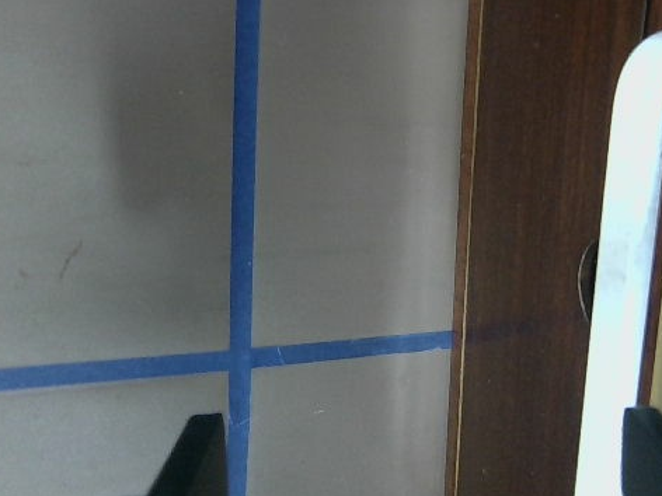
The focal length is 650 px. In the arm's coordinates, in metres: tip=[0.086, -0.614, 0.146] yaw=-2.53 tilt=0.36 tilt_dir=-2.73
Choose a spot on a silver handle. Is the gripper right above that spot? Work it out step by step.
Silver handle: pixel (638, 273)
Where the gripper would land: (285, 264)
Offset right in the picture ≈ 0.056 m
Offset up in the picture ≈ 0.034 m
Picture right, in the arm's axes = (cos(yaw), sin(yaw)) = (cos(-2.53), sin(-2.53)) = (-0.819, -0.574)
Picture up, in the arm's axes = (-sin(yaw), cos(yaw)) = (0.574, -0.819)
Move = offset right × picture right + offset up × picture up = 0.056 × (-0.819, -0.574) + 0.034 × (0.574, -0.819) = (-0.026, -0.060) m
Goal = tip + move = (0.086, -0.614) + (-0.026, -0.060) = (0.060, -0.674) m
Distance to move = √((-0.026)² + (-0.060)²) = 0.065 m
Lined up (within 0.02 m)? 0.065 ≥ 0.02, so no
